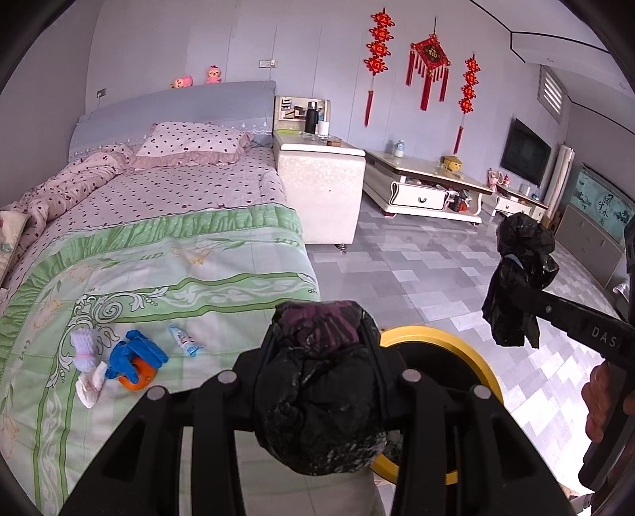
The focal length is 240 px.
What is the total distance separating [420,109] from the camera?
2025 millimetres

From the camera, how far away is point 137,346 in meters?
0.274

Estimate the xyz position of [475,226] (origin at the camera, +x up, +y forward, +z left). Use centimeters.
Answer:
(49.0, 226.7, -175.2)

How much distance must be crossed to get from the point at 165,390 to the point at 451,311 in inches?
52.80

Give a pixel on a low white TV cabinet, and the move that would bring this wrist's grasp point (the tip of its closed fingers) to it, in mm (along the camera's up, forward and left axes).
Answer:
[429,187], offset (778, 1794, -995)

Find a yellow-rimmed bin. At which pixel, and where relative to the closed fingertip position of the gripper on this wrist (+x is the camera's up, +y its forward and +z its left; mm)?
(449, 345), offset (-99, 244, -234)

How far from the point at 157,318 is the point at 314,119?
5.786 ft

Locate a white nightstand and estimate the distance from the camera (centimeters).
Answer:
(322, 187), 121.2 centimeters

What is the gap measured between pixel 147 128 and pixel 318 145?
143.4 cm

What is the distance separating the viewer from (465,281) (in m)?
1.390

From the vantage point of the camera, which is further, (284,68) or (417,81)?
(417,81)

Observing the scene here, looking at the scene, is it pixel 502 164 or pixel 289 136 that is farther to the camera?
pixel 502 164

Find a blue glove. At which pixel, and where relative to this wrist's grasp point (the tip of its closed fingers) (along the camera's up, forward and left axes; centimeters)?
(135, 353), offset (-8.8, 14.0, 26.8)

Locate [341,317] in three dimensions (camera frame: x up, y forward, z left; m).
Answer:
(-0.020, 0.103, -0.010)

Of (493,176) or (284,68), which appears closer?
(284,68)

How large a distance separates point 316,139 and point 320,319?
1.467 m

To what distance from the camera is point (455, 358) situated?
369 mm

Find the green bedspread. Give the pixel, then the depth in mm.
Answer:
[179,278], 460 mm

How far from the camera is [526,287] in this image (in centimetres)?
14.0

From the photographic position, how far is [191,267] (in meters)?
0.490

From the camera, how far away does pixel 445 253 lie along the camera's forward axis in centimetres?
165.5

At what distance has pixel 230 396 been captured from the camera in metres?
0.071

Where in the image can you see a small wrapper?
[185,341]
